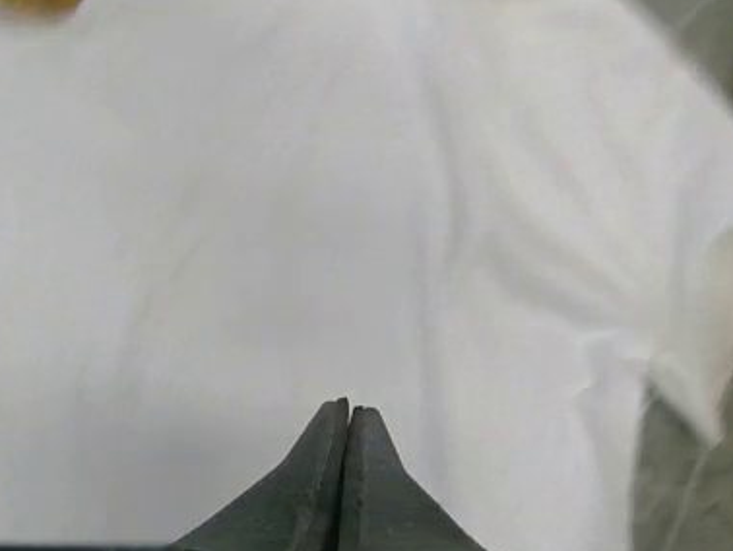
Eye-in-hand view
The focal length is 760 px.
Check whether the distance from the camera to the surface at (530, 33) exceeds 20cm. yes
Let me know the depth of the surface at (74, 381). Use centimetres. 31cm
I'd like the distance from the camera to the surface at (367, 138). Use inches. 15in
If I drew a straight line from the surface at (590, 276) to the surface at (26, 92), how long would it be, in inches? 12in
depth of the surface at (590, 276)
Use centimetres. 43cm
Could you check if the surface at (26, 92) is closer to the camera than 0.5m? yes
